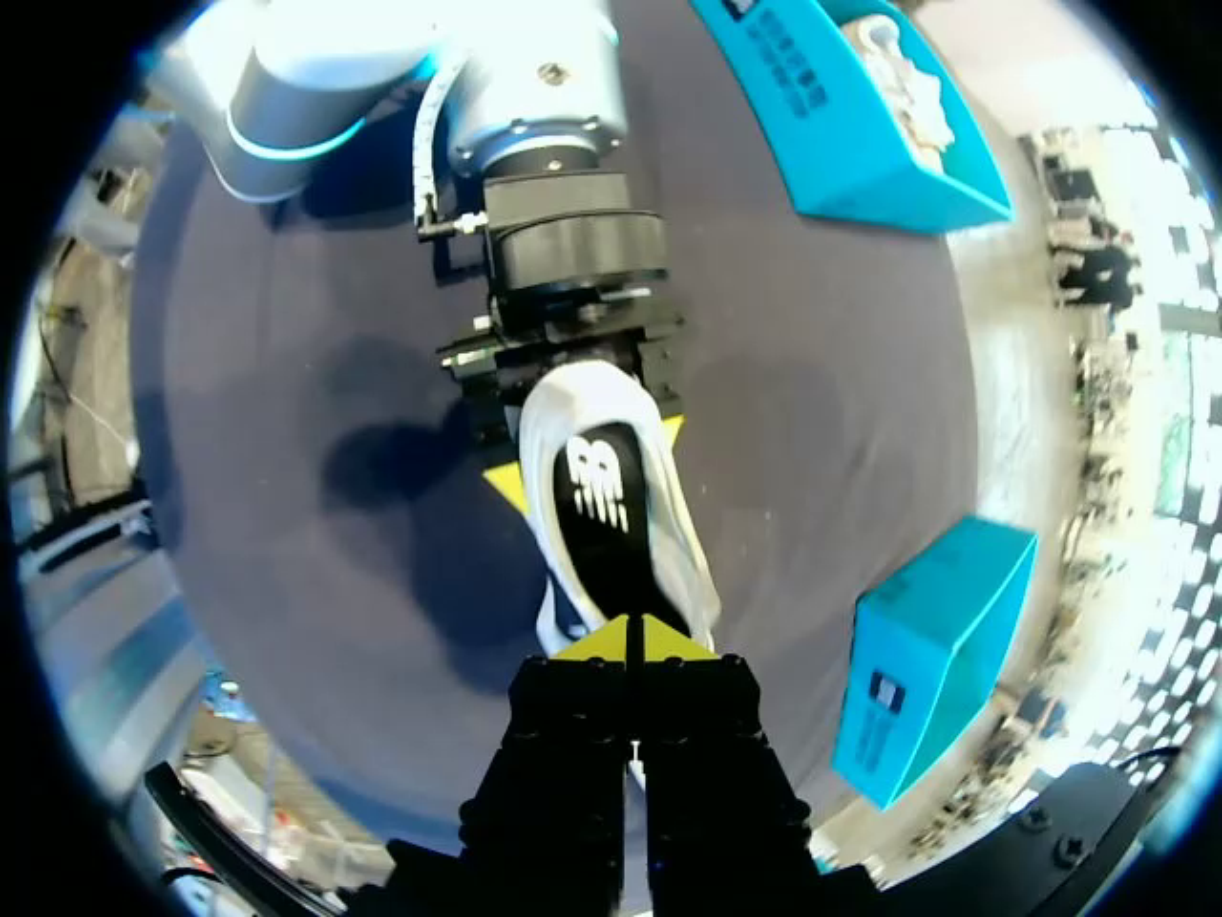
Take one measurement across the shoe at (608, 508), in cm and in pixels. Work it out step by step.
Actual size ≈ 7.9 cm
Edge pixels: (527, 517), (685, 501)
Size in pixels = √((685 − 527)² + (517 − 501)²) = 159 px
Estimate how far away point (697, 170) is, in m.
0.26
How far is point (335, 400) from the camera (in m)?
0.21
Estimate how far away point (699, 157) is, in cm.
25.9
